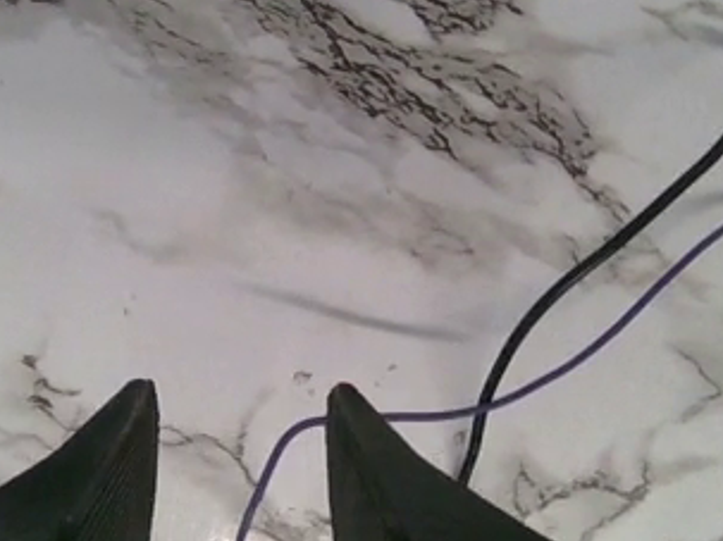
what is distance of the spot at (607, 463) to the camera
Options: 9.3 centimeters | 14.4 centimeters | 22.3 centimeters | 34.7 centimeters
22.3 centimeters
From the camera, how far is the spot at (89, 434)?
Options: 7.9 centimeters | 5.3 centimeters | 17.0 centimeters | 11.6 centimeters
11.6 centimeters
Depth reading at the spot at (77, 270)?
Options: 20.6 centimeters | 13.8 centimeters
20.6 centimeters
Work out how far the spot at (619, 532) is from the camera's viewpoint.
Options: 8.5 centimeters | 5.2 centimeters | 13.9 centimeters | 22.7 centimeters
22.7 centimeters
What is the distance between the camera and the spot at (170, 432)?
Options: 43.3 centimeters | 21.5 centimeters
21.5 centimeters
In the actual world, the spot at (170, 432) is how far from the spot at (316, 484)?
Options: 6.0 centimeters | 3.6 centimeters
3.6 centimeters
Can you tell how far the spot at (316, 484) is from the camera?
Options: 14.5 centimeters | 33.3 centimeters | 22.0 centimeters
22.0 centimeters
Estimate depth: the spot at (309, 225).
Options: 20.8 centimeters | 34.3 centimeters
20.8 centimeters
